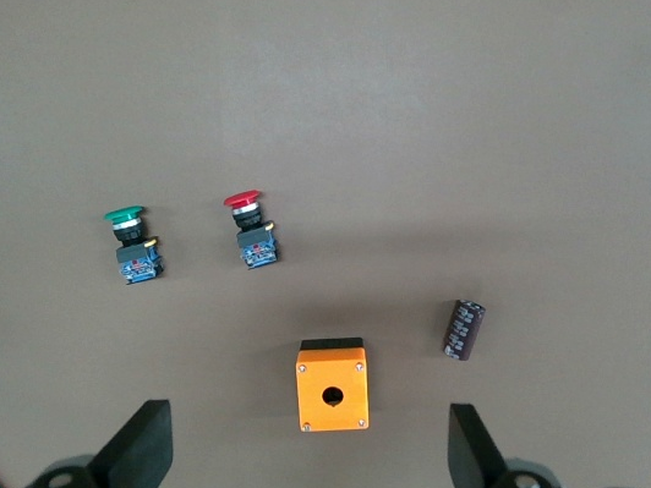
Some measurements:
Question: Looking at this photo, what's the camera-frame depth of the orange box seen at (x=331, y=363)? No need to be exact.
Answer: Maybe 486 millimeters.

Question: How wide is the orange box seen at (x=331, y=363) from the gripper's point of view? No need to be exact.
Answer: Something like 71 millimeters.

